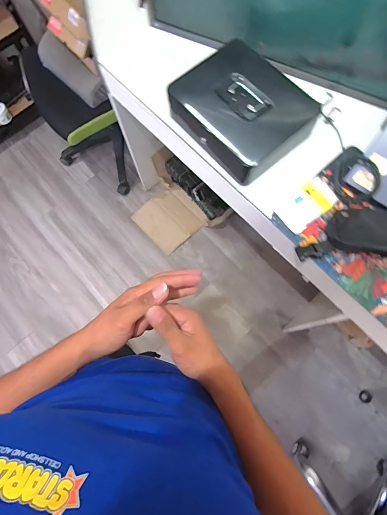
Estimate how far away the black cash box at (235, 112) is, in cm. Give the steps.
Edges: (196, 65), (286, 153)
True span ≈ 30.2 cm
Span in pixels = √((286 - 196)² + (153 - 65)²) = 126 px
Focal length ≈ 300 px
Depth = focal length × true span / span in pixels = 300 × 30.2 / 126 = 71.9 cm
